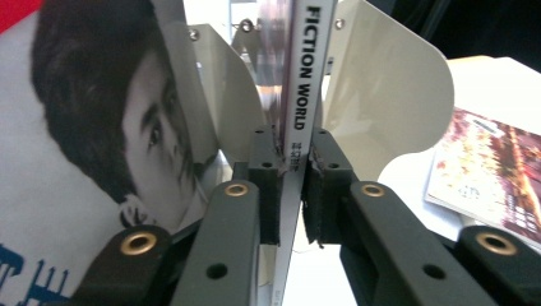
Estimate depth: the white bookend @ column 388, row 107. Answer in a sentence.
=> Looking through the camera, the white bookend @ column 388, row 107 is about 23 cm away.
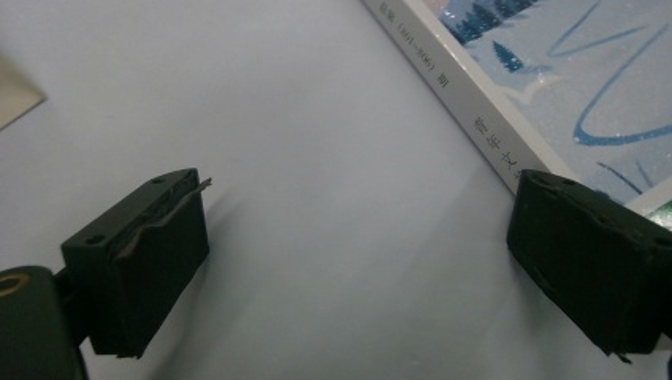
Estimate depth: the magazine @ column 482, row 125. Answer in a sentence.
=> Looking through the camera, the magazine @ column 482, row 125 is about 10 cm away.
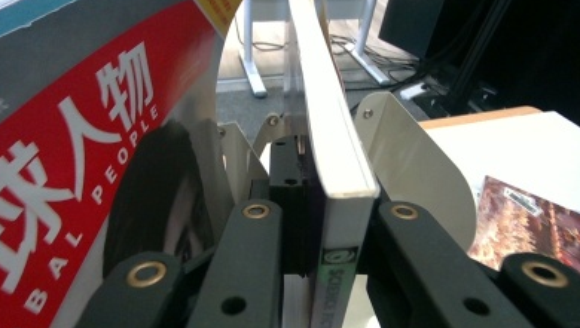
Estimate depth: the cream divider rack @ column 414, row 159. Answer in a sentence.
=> Looking through the camera, the cream divider rack @ column 414, row 159 is about 25 cm away.
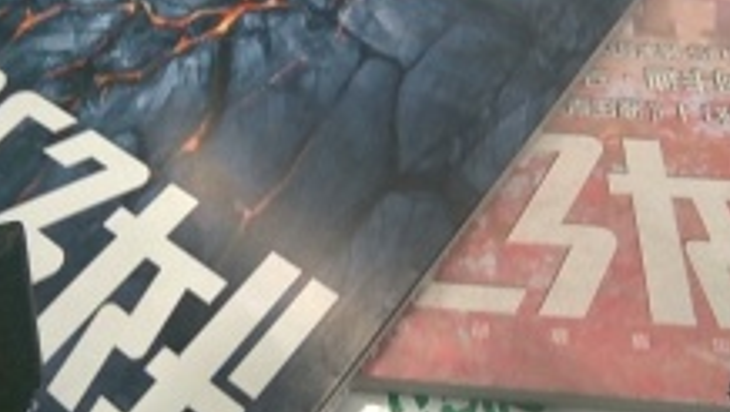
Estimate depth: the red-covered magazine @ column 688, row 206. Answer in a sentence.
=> Looking through the camera, the red-covered magazine @ column 688, row 206 is about 14 cm away.
